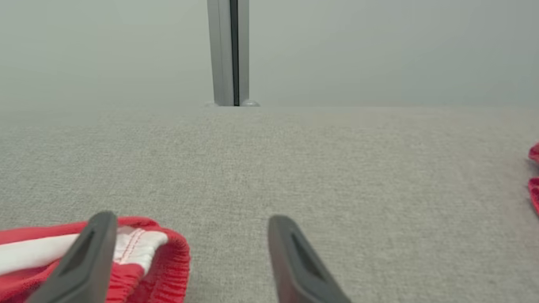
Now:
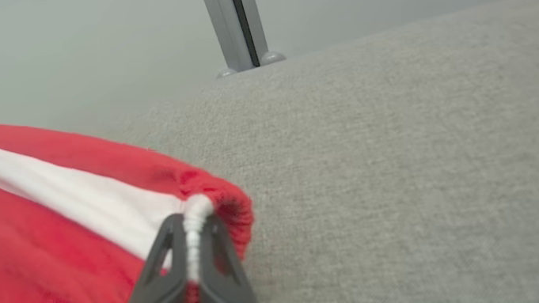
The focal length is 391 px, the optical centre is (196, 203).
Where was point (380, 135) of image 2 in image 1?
[312, 160]
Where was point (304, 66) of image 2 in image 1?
[277, 113]
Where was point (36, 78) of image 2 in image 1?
[49, 63]
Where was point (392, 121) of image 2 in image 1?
[321, 155]
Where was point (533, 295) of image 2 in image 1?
[362, 236]
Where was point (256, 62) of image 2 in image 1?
[236, 103]
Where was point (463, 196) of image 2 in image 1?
[345, 195]
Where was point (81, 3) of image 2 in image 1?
[111, 16]
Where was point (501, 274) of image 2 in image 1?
[351, 227]
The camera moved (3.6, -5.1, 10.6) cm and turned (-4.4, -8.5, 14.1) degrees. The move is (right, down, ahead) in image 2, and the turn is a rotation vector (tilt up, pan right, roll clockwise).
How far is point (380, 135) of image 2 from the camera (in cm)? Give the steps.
Same point in image 1: (312, 160)
Lens distortion: small
With the camera's turn undone = (312, 160) rotated by (4.4, 8.5, -14.1) degrees = (361, 90)
Disparity in y = 90 − 135 = -45 px
Pixels from centre = 90 − 203 = -113 px
Depth = (focal length × move down − pixels from centre × move ahead) / disparity = (391 × (-5.1) − (-113) × 10.6) / (-45) = (-1994.1 − (-1197.8)) / (-45) = -796.3 / (-45) = 17.7 cm
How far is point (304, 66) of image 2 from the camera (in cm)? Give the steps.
Same point in image 1: (277, 113)
Lens distortion: small
With the camera's turn undone = (277, 113) rotated by (4.4, 8.5, -14.1) degrees = (312, 51)
Disparity in y = 51 − 66 = -15 px
Pixels from centre = 51 − 203 = -152 px
Depth = (focal length × move down − pixels from centre × move ahead) / disparity = (391 × (-5.1) − (-152) × 10.6) / (-15) = (-1994.1 − (-1611.2)) / (-15) = -382.9 / (-15) = 25.5 cm
